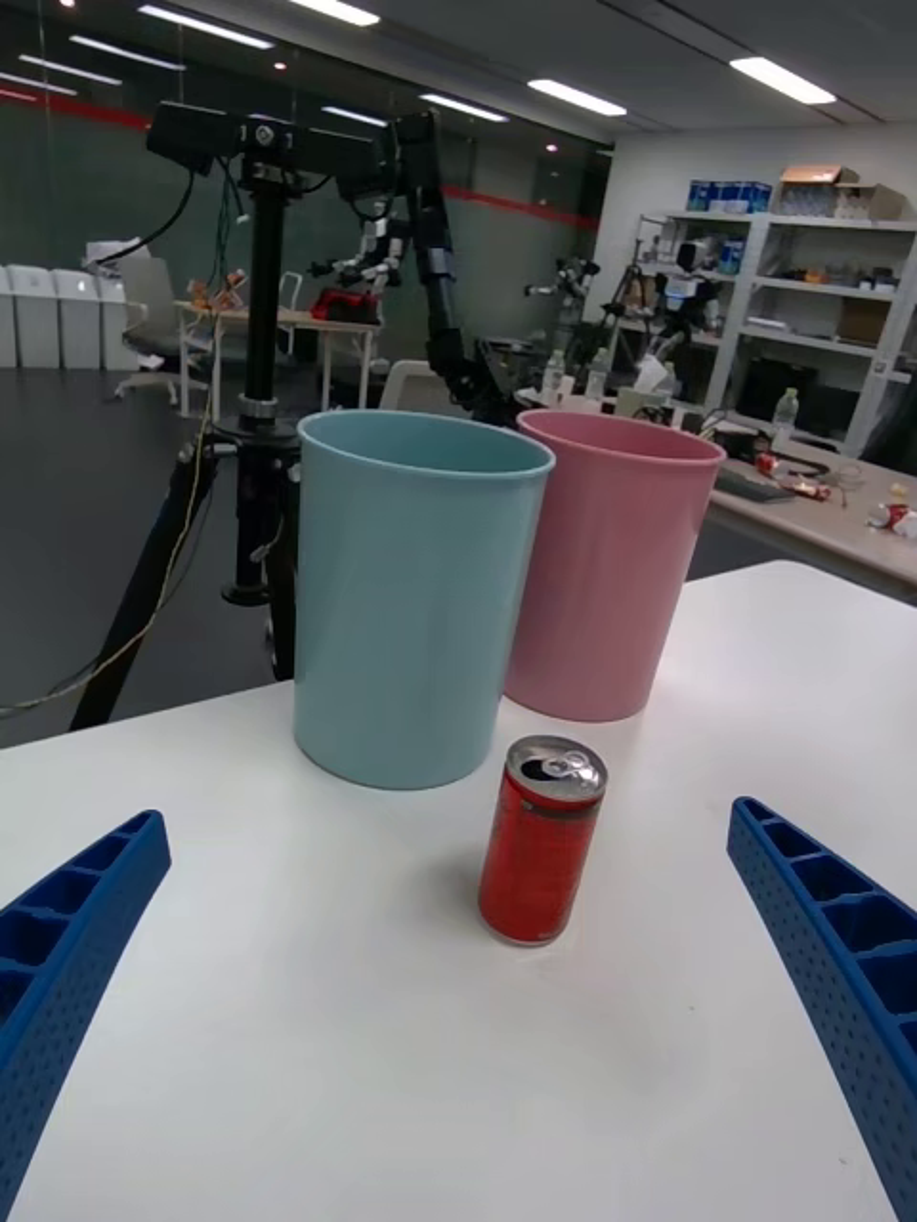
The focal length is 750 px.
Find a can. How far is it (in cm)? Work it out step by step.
Pixel: (545, 842)
Edges: (519, 946), (563, 737)
Span in pixels = sqrt((563 - 519)^2 + (946 - 737)^2) = 214 px
Real span: about 11.3 cm
Depth = focal length * real span / span in pixels = 750 * 11.3 / 214 = 39.6 cm
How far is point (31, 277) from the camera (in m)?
5.460
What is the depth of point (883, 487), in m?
2.169
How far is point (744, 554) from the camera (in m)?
3.947
